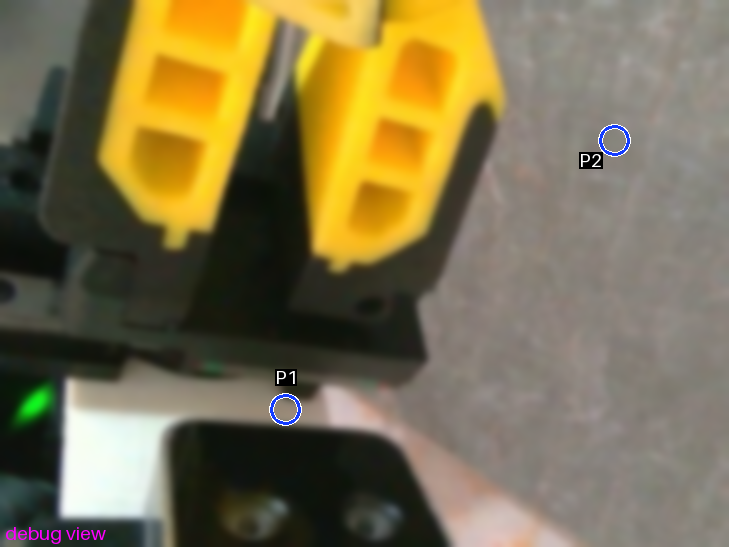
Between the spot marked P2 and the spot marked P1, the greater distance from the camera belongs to the spot marked P2.
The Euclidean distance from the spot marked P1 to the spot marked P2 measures 33.0 cm.
